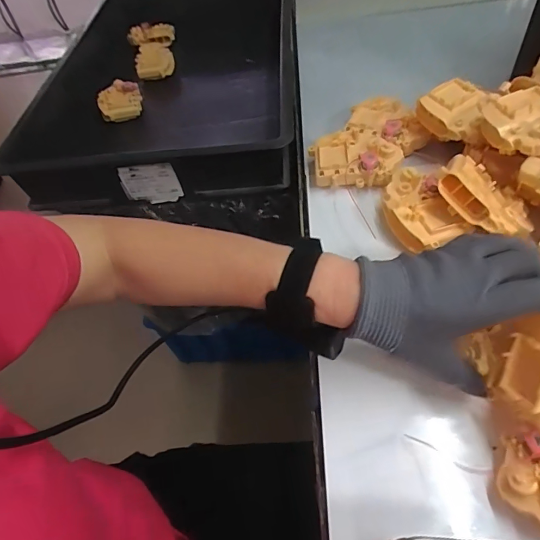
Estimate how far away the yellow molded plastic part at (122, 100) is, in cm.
75.3
